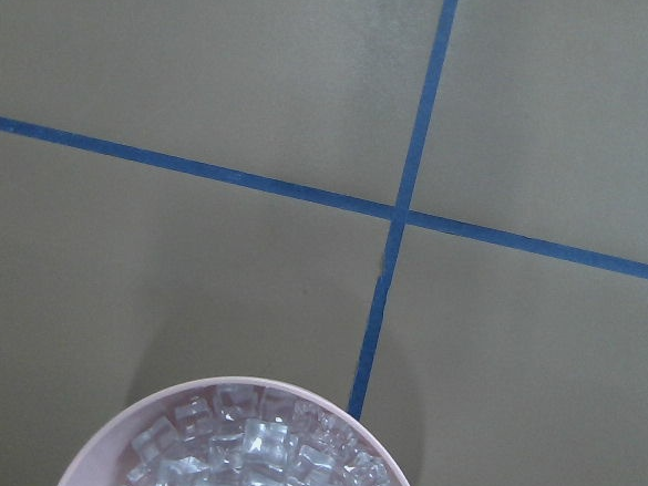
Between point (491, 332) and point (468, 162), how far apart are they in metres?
0.120

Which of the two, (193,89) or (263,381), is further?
(193,89)

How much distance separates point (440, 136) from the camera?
36.4 centimetres

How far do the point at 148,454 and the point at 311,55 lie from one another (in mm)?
286

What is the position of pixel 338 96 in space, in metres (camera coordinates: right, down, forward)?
(0.010, -0.106, 0.368)

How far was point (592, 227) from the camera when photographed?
0.359 metres

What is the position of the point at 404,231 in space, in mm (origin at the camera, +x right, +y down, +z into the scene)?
(57, -8, 361)

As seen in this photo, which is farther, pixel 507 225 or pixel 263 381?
pixel 507 225

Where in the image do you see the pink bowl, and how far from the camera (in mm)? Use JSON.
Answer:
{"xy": [85, 468], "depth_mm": 269}

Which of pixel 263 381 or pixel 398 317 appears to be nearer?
pixel 263 381

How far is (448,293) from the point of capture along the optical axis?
1.175ft

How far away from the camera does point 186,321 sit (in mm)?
361

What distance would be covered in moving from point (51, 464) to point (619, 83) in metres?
0.482

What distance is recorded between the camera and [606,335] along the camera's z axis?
35.5cm

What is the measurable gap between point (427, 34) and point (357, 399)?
10.39 inches

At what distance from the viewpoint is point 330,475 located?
300 millimetres

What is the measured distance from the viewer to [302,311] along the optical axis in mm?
360

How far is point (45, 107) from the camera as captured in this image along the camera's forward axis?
1.222 feet
